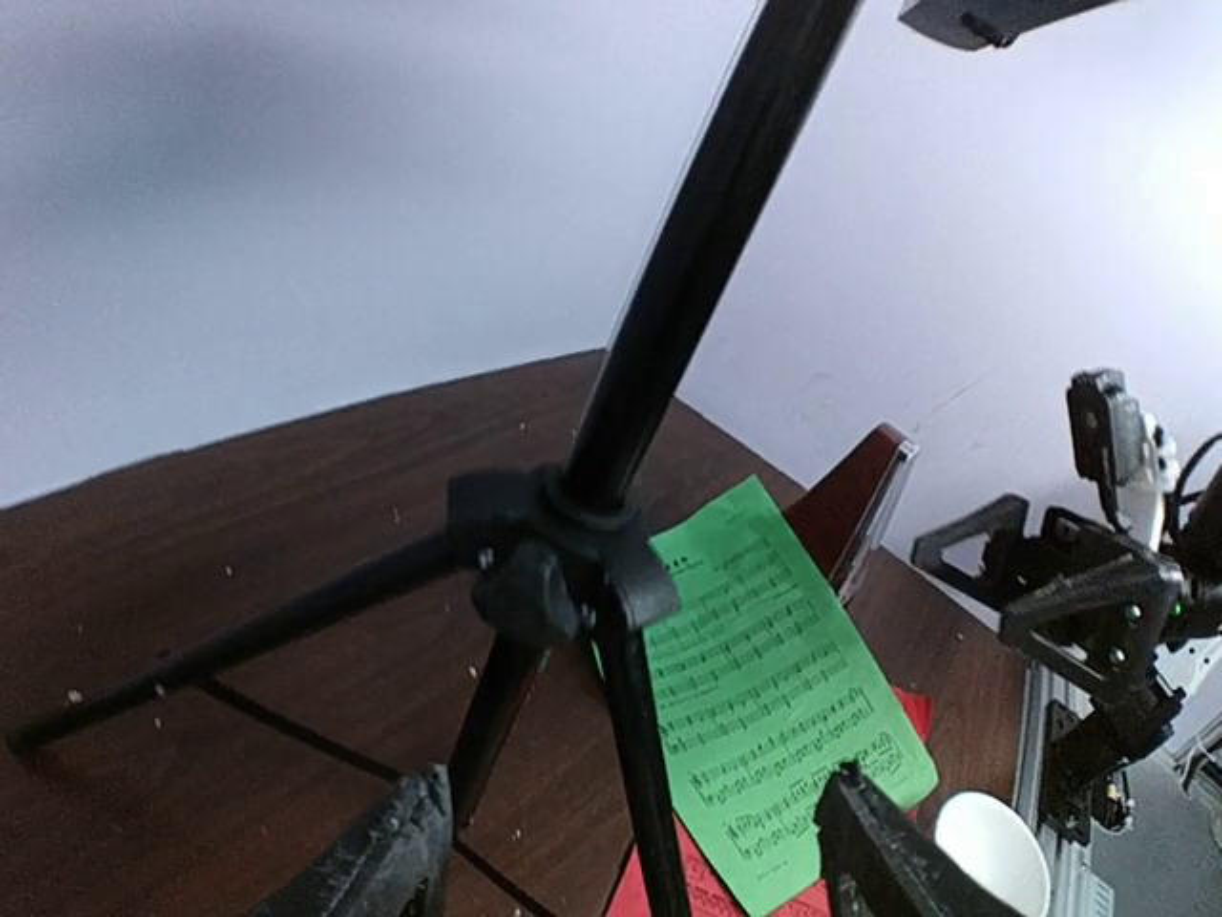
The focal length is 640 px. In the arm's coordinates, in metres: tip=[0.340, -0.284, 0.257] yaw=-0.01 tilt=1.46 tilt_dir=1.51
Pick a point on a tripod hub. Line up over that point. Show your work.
Tripod hub: at (558, 547)
Where the gripper would land: below the image
Gap right in the image: about -0.017 m
Gap up in the image: about 0.071 m
Image right, in the arm's axes = (cos(yaw), sin(yaw)) = (cos(-0.01), sin(-0.01)) = (1.000, -0.010)
Image up, in the arm's axes = (-sin(yaw), cos(yaw)) = (0.010, 1.000)
Move = gap right * image right + gap up * image up = -0.017 * (1.000, -0.010) + 0.071 * (0.010, 1.000) = (-0.016, 0.071) m
Target = tip + move = (0.340, -0.284) + (-0.016, 0.071) = (0.324, -0.213) m
Length of the move = sqrt((-0.016)^2 + 0.071^2) = 0.073 m
Lined up to begin with (within 0.02 m)? 0.073 >= 0.02, so no
